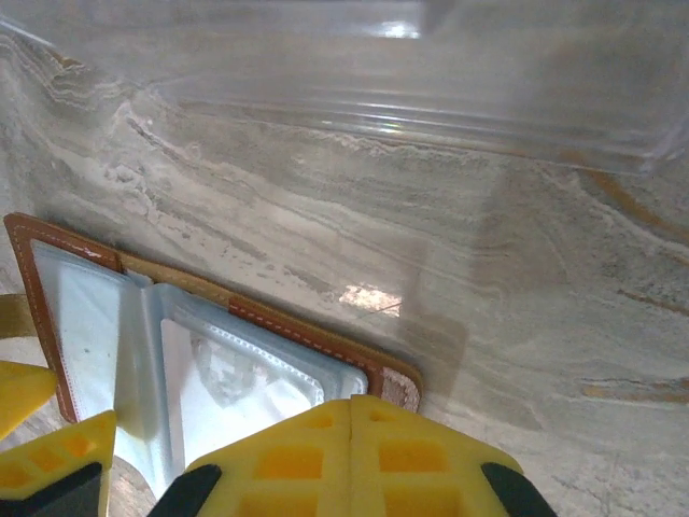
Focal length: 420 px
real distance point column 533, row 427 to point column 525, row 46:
0.076 m
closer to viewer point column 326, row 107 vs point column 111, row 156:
point column 326, row 107
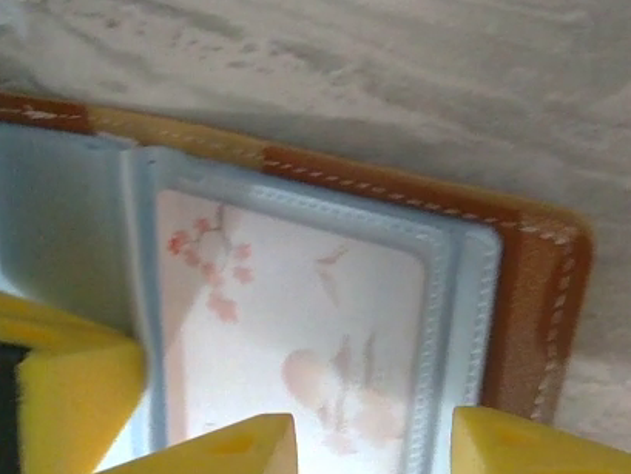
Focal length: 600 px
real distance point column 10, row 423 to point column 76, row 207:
0.047 m
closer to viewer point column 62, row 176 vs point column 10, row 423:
point column 10, row 423
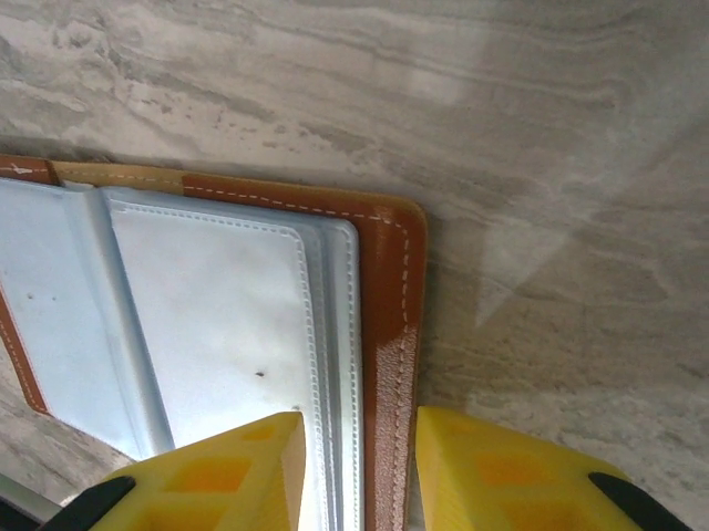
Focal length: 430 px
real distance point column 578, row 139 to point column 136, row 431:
0.152 m
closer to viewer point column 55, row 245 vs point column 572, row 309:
point column 572, row 309
